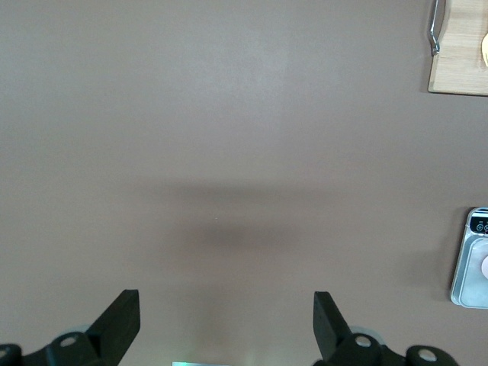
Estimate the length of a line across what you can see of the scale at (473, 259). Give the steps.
Real size ~ 18.9 cm
Edges: (468, 213), (468, 307)
Size in pixels = 307 - 213 = 94 px
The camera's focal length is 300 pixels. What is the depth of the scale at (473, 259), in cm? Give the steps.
Depth = focal length * real size / size in pixels = 300 * 18.9 / 94 = 60.3 cm
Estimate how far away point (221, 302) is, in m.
0.612
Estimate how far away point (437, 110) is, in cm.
52.6
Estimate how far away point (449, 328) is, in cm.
61.8
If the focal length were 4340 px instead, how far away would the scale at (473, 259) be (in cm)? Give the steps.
Depth = focal length * real size / size in pixels = 4340 * 18.9 / 94 = 872.6 cm
